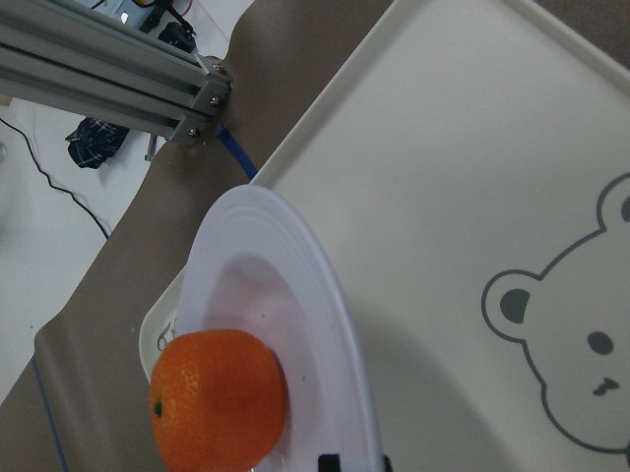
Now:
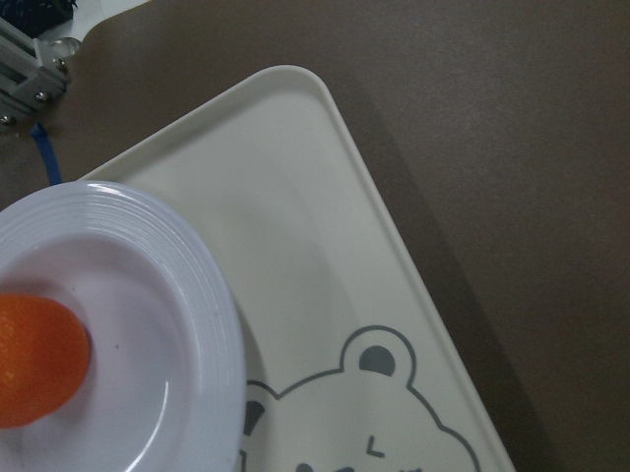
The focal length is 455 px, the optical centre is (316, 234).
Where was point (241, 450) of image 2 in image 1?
[517, 339]
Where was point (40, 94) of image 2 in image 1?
[213, 100]
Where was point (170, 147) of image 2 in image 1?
[343, 93]
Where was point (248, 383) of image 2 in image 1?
[501, 274]
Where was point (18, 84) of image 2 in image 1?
[195, 96]
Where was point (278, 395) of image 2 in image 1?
[539, 276]
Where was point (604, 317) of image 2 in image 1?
out of view
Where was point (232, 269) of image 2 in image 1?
[445, 178]
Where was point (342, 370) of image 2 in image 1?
[604, 229]
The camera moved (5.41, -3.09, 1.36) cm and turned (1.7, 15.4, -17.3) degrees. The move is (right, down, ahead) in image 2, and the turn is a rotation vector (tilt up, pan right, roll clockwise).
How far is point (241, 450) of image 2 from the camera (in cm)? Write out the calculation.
Same point in image 1: (517, 339)
Lens distortion: small
With the camera's turn undone = (517, 339) rotated by (-1.7, -15.4, 17.3) degrees = (347, 380)
Disparity in x = 347 − 241 = 106 px
Pixels from centre = 347 − 316 = 31 px
Depth = (focal length × move right − pixels from centre × move ahead) ÷ disparity = (455 × 5.41 − 31 × 1.36) ÷ 106 = (2461.55 − 42.16) ÷ 106 = 2419.39 ÷ 106 = 22.8 cm
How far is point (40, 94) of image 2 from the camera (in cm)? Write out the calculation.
Same point in image 1: (213, 100)
Lens distortion: small
With the camera's turn undone = (213, 100) rotated by (-1.7, -15.4, 17.3) degrees = (125, 57)
Disparity in x = 125 − 40 = 85 px
Pixels from centre = 125 − 316 = -191 px
Depth = (focal length × move right − pixels from centre × move ahead) ÷ disparity = (455 × 5.41 − (-191) × 1.36) ÷ 85 = (2461.55 − (-259.76)) ÷ 85 = 2721.31 ÷ 85 = 32.0 cm
